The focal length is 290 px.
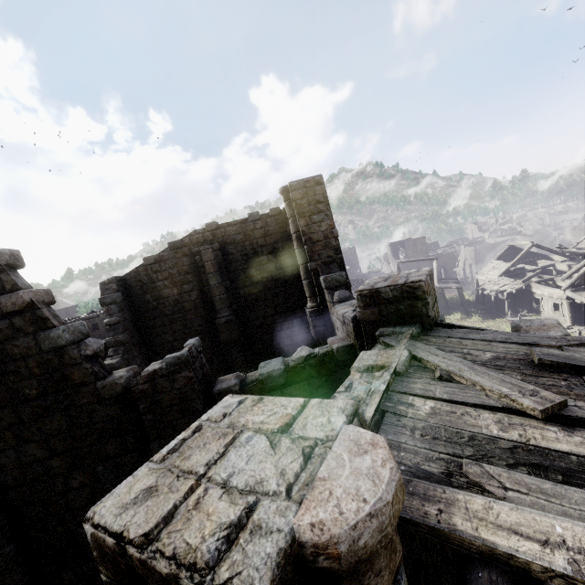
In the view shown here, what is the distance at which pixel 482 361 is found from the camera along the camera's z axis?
4.10m

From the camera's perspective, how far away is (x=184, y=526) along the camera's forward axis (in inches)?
56.6

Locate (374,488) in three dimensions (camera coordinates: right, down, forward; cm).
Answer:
(38, 92, 138)

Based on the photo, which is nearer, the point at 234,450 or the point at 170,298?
the point at 234,450

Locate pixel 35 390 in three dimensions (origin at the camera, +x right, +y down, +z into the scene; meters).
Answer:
(-5.71, 2.18, 6.50)

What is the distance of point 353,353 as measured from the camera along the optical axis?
6.91 m

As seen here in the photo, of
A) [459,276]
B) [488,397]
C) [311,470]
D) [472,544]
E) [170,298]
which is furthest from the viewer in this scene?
[459,276]

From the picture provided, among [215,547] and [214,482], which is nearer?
[215,547]

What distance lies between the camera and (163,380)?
6.33 meters

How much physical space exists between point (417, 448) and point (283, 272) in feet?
44.9

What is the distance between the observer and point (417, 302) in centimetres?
529

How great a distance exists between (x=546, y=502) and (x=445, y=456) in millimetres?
673

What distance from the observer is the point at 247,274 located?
15.9 meters

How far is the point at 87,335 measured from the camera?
7020 millimetres

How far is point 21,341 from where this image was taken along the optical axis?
6344mm

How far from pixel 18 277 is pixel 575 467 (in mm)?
9468

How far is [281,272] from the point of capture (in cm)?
1602

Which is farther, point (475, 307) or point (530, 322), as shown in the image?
point (475, 307)

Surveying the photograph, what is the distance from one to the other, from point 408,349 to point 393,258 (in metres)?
60.9

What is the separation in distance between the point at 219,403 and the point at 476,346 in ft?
13.2

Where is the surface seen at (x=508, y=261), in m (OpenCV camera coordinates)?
(26.70, -3.78, 36.12)

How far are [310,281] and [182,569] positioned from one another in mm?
10329

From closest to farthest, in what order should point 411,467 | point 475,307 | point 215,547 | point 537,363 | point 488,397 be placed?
point 215,547
point 411,467
point 488,397
point 537,363
point 475,307
